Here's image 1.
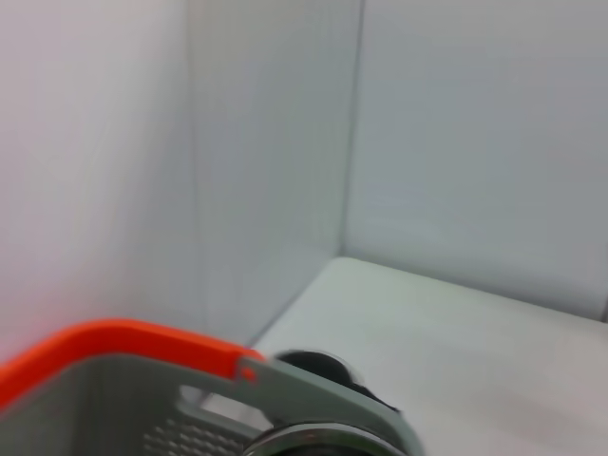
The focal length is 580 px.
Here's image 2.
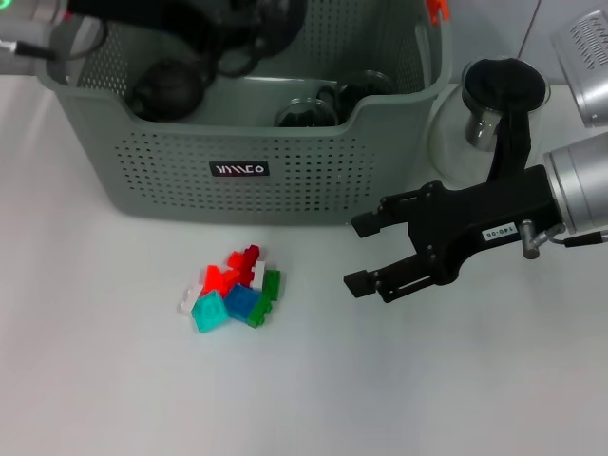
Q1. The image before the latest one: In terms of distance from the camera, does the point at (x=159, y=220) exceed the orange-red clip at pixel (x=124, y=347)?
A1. yes

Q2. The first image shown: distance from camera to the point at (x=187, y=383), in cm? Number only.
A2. 40.7

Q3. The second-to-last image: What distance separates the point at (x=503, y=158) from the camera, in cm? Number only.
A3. 78.8

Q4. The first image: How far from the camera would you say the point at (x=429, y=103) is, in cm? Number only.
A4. 80.3

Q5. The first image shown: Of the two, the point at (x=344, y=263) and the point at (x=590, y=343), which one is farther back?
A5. point at (x=344, y=263)

